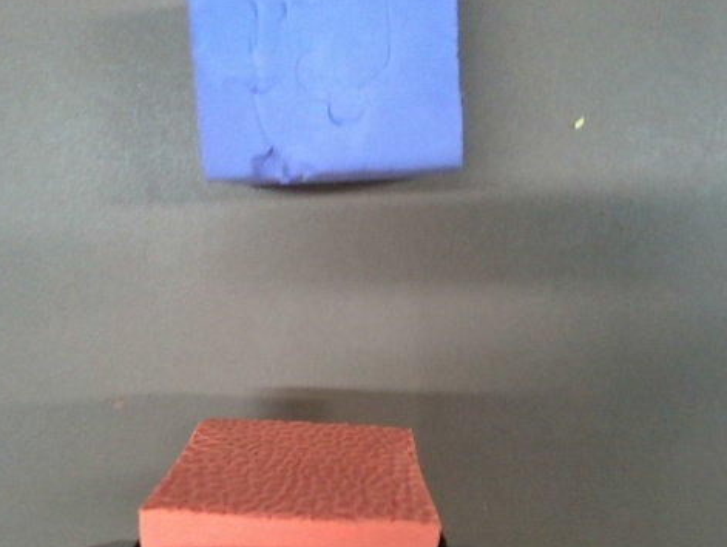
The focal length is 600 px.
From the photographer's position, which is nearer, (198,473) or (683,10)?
(198,473)

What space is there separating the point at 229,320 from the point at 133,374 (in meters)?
0.040

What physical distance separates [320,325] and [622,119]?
0.121 metres

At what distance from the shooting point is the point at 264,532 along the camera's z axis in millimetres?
114

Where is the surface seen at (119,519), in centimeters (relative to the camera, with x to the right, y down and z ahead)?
(-9.1, 9.2, 21.4)

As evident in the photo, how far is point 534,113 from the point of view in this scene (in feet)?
0.659

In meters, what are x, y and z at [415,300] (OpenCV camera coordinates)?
(0.018, 0.010, 0.207)

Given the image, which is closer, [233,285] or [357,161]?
[357,161]

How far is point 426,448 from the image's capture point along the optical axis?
21.4 centimetres

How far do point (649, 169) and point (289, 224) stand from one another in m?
0.121

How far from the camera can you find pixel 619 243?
20.7 cm

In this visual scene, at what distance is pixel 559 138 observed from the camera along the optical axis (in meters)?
0.202

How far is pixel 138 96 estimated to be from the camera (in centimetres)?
19.6

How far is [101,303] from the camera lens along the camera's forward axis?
204 mm

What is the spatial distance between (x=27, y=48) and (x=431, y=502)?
0.186 meters

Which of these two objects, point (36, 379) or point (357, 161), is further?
point (36, 379)

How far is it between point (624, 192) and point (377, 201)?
82 mm

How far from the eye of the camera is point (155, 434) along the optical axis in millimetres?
210

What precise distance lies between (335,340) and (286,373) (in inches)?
0.83

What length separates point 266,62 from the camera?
5.40 inches

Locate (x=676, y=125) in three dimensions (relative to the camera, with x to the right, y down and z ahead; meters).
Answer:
(0.102, -0.048, 0.203)
